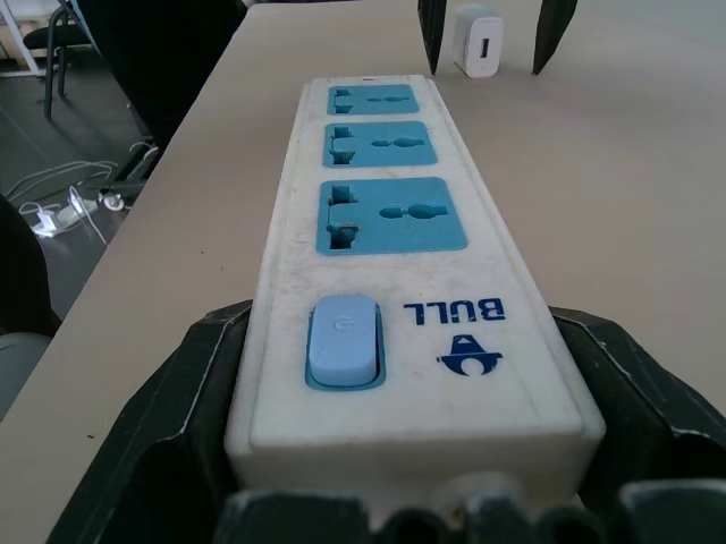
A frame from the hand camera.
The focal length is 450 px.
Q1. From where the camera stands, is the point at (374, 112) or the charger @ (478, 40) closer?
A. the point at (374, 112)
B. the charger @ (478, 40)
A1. A

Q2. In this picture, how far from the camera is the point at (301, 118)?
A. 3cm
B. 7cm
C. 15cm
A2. C

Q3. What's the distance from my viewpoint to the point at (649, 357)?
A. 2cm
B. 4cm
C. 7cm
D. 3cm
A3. C

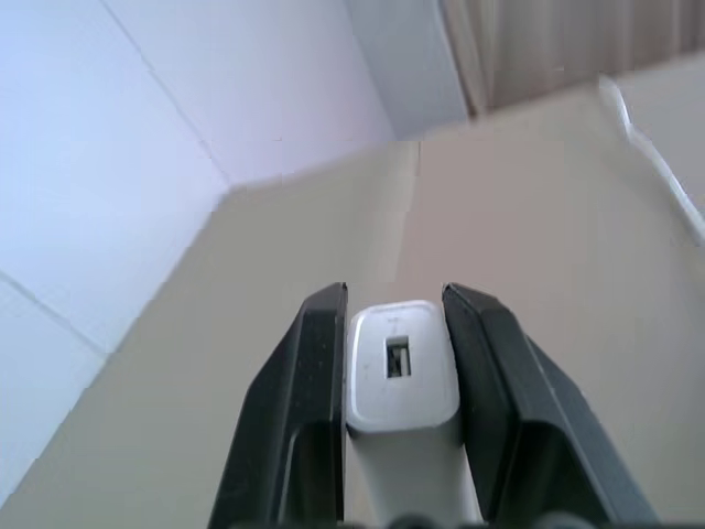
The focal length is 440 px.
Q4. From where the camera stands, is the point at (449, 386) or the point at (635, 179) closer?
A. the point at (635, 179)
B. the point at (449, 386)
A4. B

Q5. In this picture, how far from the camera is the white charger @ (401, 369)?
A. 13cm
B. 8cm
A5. B

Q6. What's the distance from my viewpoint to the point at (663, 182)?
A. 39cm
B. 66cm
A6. A

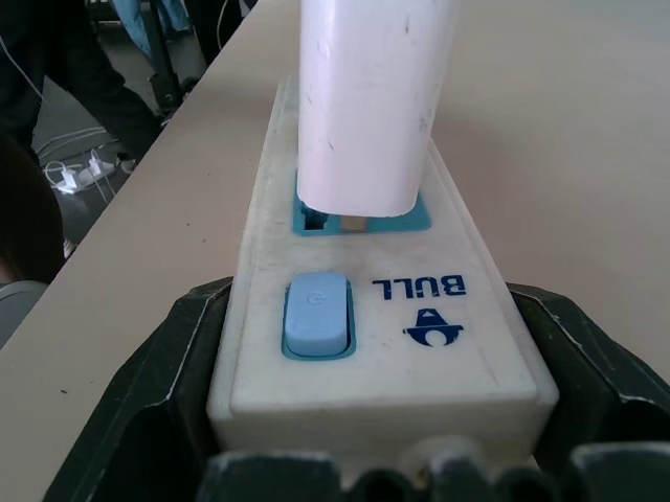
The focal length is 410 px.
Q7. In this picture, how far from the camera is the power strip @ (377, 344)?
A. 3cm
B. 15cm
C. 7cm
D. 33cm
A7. C

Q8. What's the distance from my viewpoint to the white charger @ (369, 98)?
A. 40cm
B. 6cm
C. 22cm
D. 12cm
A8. B

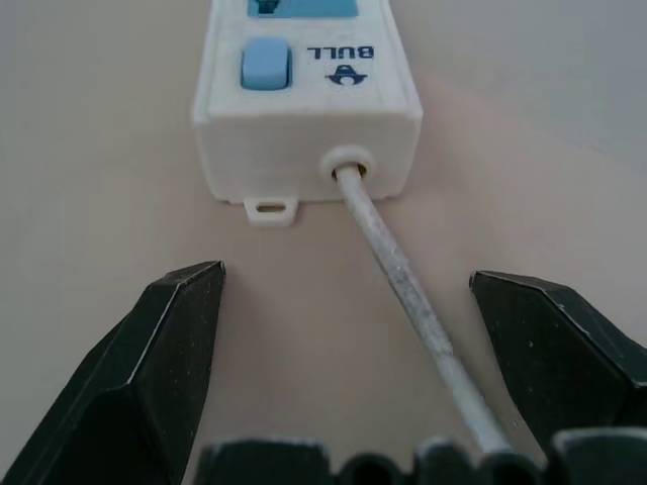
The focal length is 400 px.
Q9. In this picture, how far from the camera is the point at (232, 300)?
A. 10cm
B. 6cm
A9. A

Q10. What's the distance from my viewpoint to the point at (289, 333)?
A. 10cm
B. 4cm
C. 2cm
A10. A

